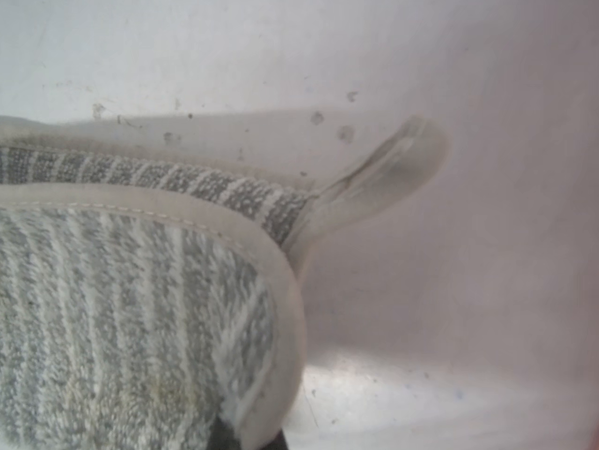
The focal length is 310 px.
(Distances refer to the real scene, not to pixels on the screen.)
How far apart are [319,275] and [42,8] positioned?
0.435ft

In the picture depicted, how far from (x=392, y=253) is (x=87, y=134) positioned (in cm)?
11.3

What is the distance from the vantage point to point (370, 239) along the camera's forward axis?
10.8 cm

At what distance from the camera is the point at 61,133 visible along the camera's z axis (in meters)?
0.10

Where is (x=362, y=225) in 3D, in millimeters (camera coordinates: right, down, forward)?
(20, 0, 108)

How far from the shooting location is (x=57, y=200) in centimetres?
9.0

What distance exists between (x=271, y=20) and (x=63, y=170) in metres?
0.08

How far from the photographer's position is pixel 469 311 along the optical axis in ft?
0.36

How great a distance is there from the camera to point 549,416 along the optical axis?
0.12 m

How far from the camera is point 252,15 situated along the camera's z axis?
3.86 inches

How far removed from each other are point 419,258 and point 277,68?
0.07m

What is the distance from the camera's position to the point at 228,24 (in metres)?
0.10

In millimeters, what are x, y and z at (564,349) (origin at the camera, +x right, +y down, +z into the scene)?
(80, 36, 111)

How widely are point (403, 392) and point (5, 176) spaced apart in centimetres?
15.5

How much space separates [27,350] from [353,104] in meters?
0.14

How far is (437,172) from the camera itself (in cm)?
10.4

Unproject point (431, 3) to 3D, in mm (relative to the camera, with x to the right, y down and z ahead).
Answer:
(37, -59, 97)

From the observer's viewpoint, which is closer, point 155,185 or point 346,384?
point 155,185

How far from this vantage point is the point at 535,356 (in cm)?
11.2
